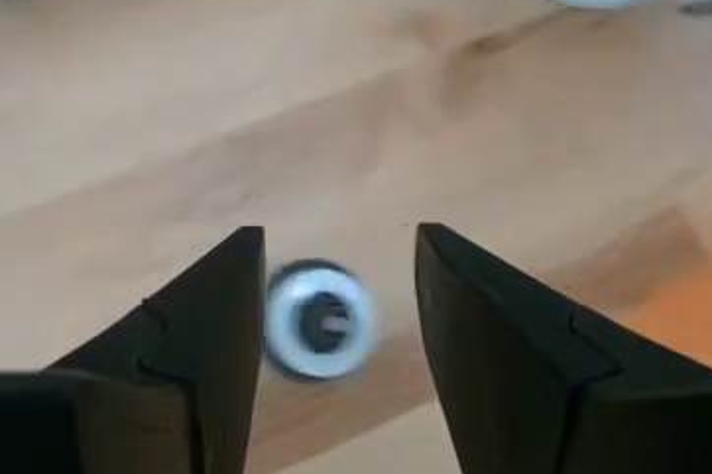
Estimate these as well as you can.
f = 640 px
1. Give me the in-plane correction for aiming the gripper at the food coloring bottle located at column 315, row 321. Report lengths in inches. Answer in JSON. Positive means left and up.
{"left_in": 0.1, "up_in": -1.7}
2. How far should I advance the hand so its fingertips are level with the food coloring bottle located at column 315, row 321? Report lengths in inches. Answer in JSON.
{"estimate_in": 1.6}
